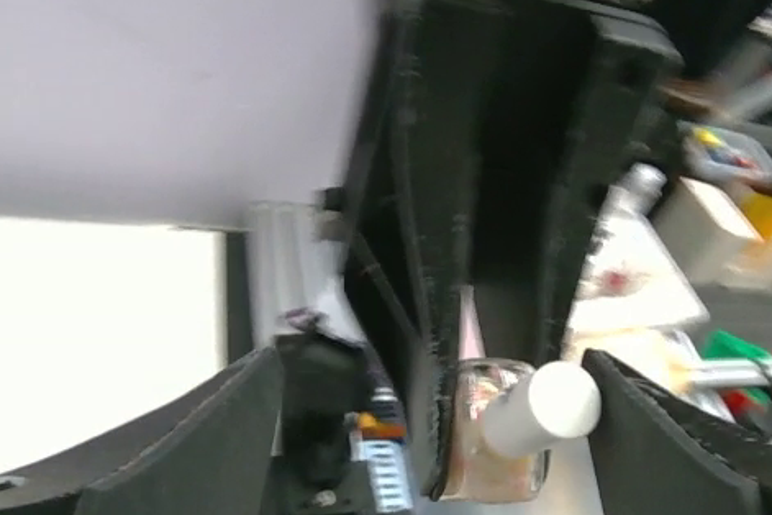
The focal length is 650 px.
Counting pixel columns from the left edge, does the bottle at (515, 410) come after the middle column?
yes

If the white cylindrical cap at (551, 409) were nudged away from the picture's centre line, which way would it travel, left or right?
right

